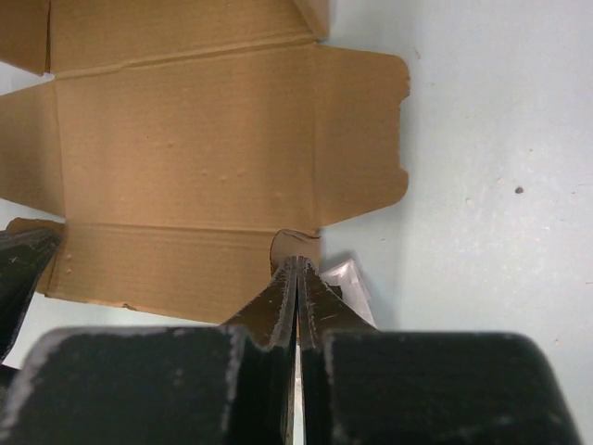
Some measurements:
- box (x, y): (184, 148)
- the surface at (323, 250) observed depth: 7.3 inches
- camera-to-surface at (165, 290) distance: 8.3 inches
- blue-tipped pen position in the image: not visible
